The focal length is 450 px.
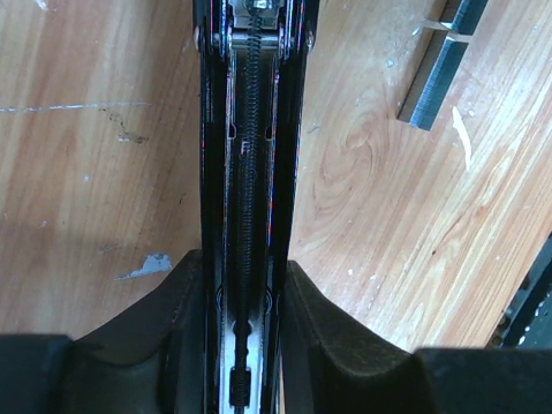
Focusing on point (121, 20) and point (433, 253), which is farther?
point (433, 253)

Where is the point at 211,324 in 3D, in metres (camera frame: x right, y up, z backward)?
(-0.018, -0.033, -0.126)

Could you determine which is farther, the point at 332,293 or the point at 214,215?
the point at 332,293

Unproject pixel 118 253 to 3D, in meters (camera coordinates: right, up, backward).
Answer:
(-0.048, -0.014, -0.135)

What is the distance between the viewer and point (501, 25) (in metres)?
0.18

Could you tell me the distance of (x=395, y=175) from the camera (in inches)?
7.20

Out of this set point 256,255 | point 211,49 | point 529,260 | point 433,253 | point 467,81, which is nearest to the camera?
point 211,49

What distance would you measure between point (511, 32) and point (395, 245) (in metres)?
0.10

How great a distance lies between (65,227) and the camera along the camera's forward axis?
124 mm

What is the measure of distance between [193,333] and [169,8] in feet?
0.27

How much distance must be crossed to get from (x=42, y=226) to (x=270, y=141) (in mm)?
68

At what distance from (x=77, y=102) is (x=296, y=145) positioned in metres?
0.06

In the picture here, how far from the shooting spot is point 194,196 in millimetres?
141

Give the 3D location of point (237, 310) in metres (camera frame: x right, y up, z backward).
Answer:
(-0.011, -0.029, -0.124)

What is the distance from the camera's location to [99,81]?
0.373ft

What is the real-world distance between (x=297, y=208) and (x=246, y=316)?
0.170 ft

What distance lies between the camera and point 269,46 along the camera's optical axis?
97 millimetres

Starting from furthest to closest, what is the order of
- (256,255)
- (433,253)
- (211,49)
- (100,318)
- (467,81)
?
1. (433,253)
2. (467,81)
3. (100,318)
4. (256,255)
5. (211,49)

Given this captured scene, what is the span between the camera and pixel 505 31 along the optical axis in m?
0.18

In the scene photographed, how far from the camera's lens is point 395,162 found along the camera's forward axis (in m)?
0.18

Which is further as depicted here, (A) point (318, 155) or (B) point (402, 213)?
(B) point (402, 213)

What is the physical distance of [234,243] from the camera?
11.6 centimetres

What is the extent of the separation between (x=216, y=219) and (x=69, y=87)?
5.0 centimetres
